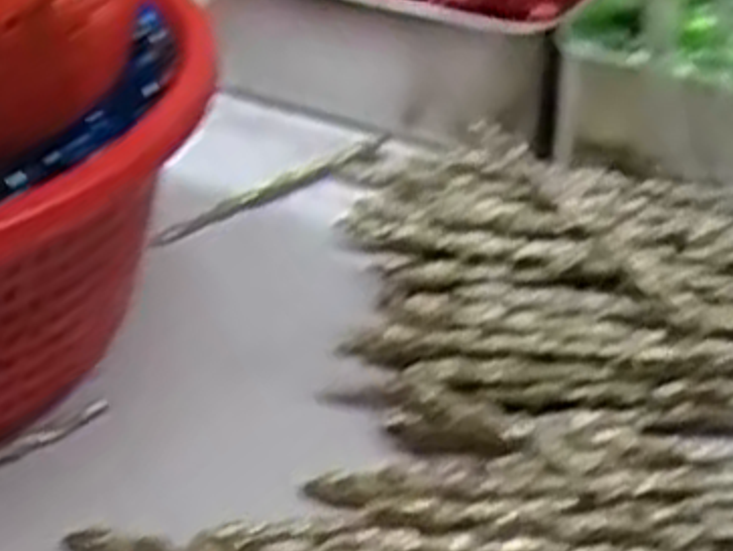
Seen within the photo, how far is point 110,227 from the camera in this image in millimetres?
550

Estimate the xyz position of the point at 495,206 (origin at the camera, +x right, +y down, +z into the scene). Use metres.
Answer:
(0.058, -0.031, 0.636)

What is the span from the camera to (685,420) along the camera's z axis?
589 millimetres

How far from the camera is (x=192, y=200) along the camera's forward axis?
719 mm

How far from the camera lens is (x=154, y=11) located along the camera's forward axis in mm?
634

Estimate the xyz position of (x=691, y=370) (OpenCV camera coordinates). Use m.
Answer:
(0.135, 0.039, 0.590)

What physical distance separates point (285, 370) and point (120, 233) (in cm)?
10.7

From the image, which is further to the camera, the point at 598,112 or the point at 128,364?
the point at 598,112

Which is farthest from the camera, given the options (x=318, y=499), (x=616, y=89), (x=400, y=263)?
(x=616, y=89)

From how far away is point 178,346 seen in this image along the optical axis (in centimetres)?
63.8

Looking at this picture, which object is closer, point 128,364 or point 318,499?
point 318,499

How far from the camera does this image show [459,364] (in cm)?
58.6

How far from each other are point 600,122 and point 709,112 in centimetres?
7.7

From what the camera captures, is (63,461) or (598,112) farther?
(598,112)

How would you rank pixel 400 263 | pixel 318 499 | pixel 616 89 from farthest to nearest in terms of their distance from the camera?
pixel 616 89 > pixel 400 263 > pixel 318 499

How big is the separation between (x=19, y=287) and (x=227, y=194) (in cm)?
22.9

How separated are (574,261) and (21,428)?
0.245 m

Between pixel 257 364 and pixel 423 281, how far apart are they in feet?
0.278

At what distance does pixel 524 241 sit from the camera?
62.0 cm

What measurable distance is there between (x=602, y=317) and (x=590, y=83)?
173 mm

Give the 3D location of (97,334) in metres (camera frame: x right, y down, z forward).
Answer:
(-0.112, 0.024, 0.585)

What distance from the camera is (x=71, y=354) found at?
1.904 ft

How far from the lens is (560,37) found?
727mm
